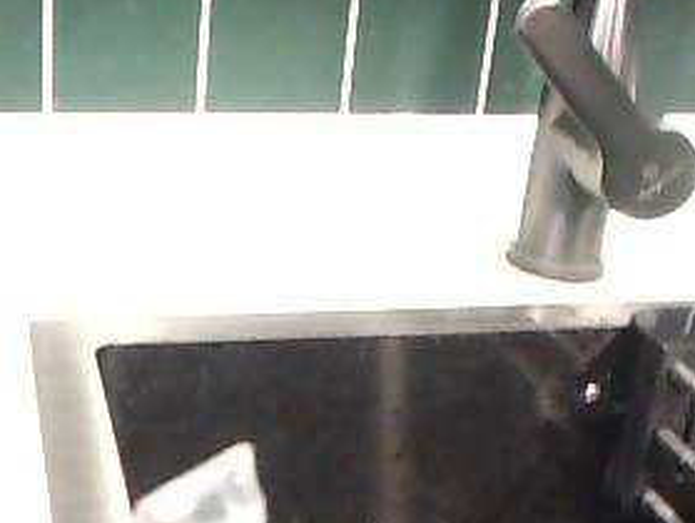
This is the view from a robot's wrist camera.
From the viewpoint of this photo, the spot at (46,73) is 52.6cm away.
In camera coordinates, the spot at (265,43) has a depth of 55.6cm.
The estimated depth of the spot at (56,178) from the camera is 53.7cm.
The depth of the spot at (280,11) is 55.2cm.
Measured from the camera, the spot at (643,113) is 47.4cm away.
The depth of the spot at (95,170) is 54.2cm.
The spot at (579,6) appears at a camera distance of 52.3cm.
